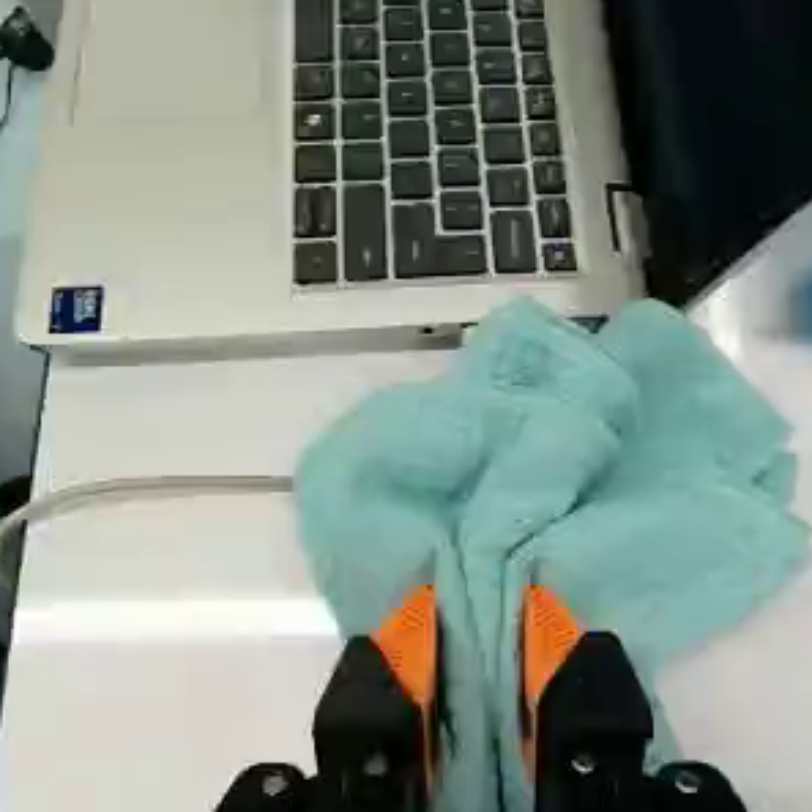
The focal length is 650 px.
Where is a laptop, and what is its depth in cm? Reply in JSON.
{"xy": [332, 105], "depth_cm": 25.1}
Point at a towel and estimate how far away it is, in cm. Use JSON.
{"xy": [605, 468], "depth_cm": 20.0}
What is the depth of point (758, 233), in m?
0.195
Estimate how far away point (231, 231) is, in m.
0.237
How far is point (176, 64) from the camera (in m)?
0.256
